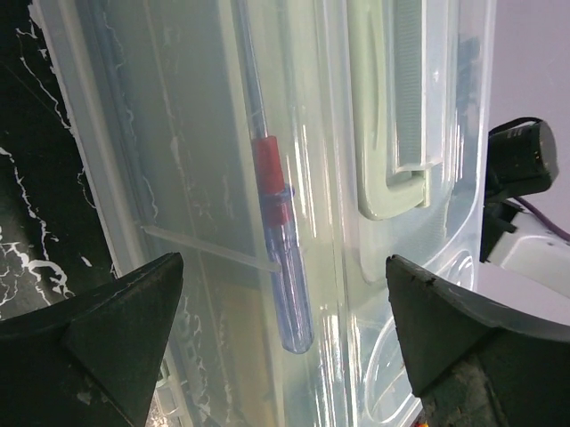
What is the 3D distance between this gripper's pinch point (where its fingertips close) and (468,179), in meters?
0.138

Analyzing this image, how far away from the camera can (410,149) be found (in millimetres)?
157

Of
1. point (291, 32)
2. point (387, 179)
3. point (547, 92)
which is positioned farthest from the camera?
point (547, 92)

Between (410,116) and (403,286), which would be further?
(410,116)

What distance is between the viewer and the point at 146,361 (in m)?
0.112

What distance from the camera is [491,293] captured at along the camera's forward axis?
803 millimetres

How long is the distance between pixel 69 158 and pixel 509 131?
39.9 cm

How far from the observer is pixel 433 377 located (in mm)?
100

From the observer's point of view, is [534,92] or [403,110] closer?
[403,110]

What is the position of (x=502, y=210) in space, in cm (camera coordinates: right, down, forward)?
(25.6, -0.8, 40.7)

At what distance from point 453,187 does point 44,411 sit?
0.689 feet

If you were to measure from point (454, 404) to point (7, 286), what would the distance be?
272mm

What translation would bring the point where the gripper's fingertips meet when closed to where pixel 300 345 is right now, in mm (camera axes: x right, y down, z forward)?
(8, 32, -10)

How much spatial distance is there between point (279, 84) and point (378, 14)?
0.147ft

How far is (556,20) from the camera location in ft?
1.836

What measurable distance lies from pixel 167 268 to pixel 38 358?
0.068m

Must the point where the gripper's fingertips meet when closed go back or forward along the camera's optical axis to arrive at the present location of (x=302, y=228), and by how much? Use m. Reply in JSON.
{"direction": "back", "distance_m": 0.021}

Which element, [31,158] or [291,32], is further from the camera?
[31,158]

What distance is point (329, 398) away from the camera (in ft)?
0.486

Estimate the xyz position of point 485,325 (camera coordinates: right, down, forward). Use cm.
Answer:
(4.3, 2.4, 7.5)

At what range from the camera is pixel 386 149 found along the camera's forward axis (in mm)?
141

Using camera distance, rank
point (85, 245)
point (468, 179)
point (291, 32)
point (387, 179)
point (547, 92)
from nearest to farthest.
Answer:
point (291, 32) < point (387, 179) < point (468, 179) < point (85, 245) < point (547, 92)

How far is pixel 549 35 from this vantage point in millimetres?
571

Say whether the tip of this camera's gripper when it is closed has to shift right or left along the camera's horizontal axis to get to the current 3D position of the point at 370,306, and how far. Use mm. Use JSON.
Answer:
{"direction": "right", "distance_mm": 38}

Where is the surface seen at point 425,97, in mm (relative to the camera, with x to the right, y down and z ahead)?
(60, -52, 150)

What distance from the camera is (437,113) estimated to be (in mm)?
162

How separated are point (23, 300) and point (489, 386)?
28.1 cm
